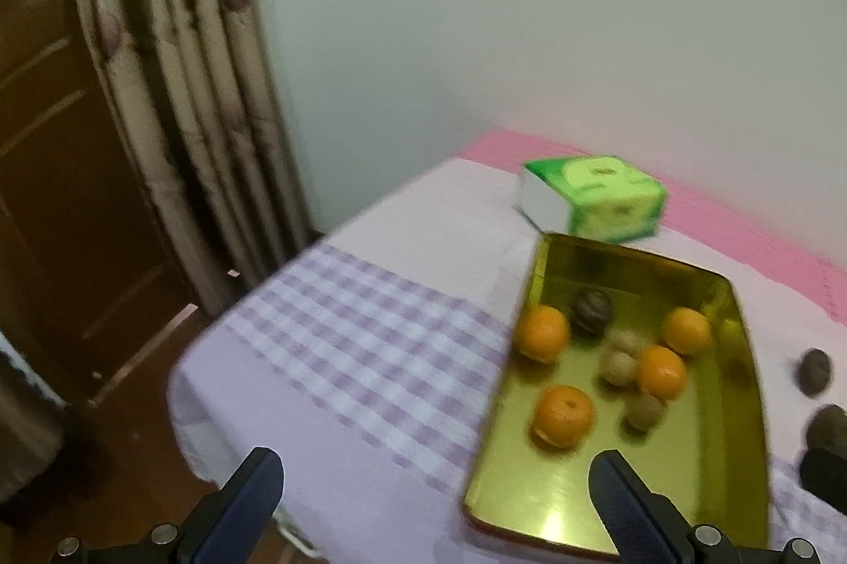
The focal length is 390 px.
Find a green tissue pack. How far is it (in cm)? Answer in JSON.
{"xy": [589, 196], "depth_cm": 31.7}
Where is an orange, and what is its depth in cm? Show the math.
Location: (564, 413)
Edge pixels: (550, 444), (577, 388)
Span in pixels = sqrt((577 - 550)^2 + (444 - 388)^2) = 62 px
True span: about 3.7 cm
Distance = focal length * true span / span in pixels = 390 * 3.7 / 62 = 23.3 cm
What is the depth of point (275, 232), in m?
1.073
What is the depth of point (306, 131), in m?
0.886
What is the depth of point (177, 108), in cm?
64.2
